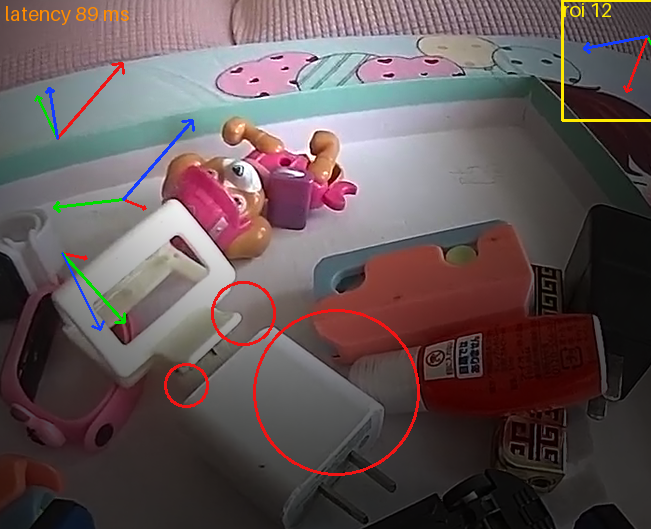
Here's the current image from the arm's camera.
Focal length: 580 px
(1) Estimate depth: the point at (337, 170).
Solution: Its depth is about 9 inches.
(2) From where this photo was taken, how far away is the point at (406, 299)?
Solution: It's roughly 7 inches from the lens.
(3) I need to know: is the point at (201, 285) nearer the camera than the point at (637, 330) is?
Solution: No
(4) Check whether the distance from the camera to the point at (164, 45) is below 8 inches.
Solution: No
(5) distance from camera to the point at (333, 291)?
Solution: Around 7 inches.
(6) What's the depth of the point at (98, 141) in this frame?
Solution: About 10 inches.
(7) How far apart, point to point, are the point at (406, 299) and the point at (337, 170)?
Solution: approx 3 inches
